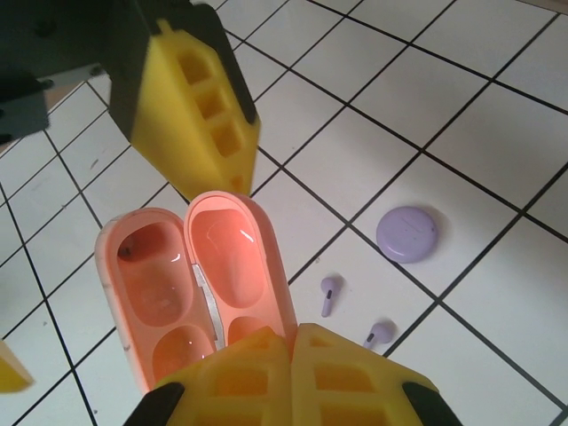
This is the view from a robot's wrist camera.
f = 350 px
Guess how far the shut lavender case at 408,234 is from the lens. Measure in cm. 28.6
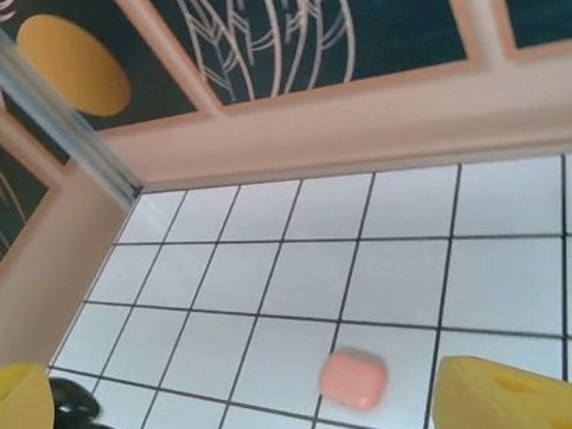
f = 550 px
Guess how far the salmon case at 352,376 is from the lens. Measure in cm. 51.0
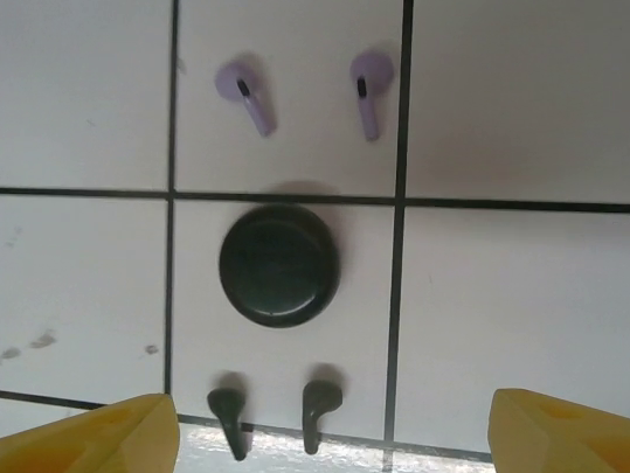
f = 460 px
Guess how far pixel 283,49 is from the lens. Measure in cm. 19.2
